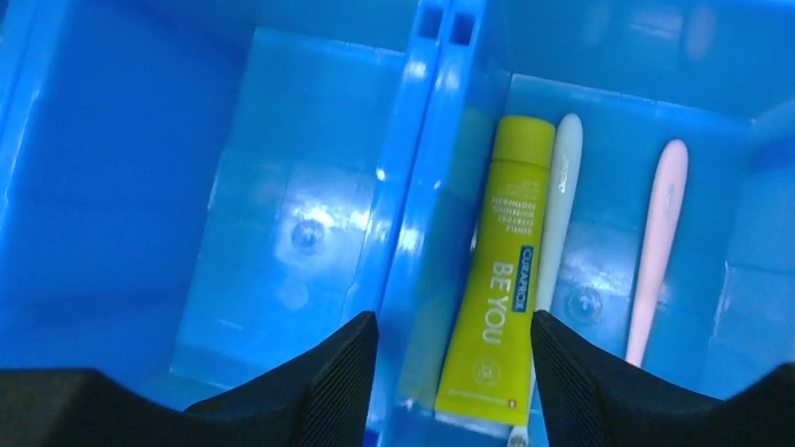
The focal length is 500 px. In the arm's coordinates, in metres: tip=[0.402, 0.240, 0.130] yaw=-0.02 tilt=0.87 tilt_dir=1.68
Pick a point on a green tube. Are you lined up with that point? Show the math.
Green tube: pixel (485, 378)
Spot straight below the gripper: (485, 295)
Gap right in the picture: about -0.002 m
Gap up in the picture: about -0.040 m
Picture right, in the arm's axes = (cos(yaw), sin(yaw)) = (cos(-0.02), sin(-0.02)) = (1.000, -0.020)
Picture up, in the arm's axes = (-sin(yaw), cos(yaw)) = (0.020, 1.000)
Move = gap right * picture right + gap up * picture up = -0.002 * (1.000, -0.020) + (-0.040) * (0.020, 1.000) = (-0.003, -0.040) m
New position = tip + move = (0.402, 0.240) + (-0.003, -0.040) = (0.399, 0.200) m
Distance to move = sqrt((-0.003)^2 + (-0.040)^2) = 0.040 m
Lined up (within 0.02 m)? 0.040 >= 0.02, so no
